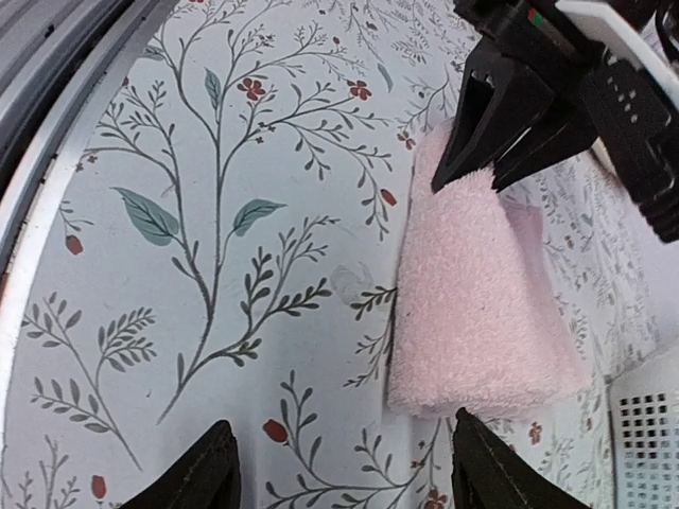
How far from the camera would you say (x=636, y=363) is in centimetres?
32.6

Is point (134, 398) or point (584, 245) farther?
point (584, 245)

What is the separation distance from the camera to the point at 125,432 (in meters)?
0.10

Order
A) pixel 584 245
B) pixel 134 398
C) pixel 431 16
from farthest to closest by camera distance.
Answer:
1. pixel 431 16
2. pixel 584 245
3. pixel 134 398

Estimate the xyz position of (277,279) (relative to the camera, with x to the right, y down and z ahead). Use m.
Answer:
(-0.027, 0.011, 0.149)

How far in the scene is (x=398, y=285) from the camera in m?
0.16

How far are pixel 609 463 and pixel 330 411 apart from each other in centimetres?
30.5

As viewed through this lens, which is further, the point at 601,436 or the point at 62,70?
the point at 601,436

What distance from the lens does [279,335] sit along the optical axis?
140 mm

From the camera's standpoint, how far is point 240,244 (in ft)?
0.48

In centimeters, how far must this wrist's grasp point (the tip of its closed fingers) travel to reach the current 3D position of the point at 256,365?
5.2

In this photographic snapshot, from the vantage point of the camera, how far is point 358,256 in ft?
0.57

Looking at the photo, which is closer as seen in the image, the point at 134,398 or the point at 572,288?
the point at 134,398

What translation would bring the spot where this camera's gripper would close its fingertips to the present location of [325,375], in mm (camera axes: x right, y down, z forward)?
(-8, -1, 50)

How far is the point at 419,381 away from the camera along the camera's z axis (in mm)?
121

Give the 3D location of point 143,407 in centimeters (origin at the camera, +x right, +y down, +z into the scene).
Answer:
(-6.9, 5.4, 10.5)

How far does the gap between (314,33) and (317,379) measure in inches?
8.87

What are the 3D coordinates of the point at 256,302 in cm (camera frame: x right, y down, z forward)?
(-3.4, 2.0, 14.1)

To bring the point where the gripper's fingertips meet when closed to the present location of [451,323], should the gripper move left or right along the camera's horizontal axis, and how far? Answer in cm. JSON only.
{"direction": "right", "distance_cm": 3.9}

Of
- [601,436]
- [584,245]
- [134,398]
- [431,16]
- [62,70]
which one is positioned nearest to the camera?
[134,398]

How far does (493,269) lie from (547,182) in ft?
0.86

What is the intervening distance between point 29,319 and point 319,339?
11.6cm

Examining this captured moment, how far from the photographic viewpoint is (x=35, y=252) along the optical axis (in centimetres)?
10.1

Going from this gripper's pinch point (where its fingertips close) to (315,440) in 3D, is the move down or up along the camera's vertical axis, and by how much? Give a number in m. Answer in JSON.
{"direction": "down", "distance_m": 0.023}

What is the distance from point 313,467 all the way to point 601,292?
349 mm

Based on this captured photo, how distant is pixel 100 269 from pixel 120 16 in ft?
0.51

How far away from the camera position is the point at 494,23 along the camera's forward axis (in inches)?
4.40
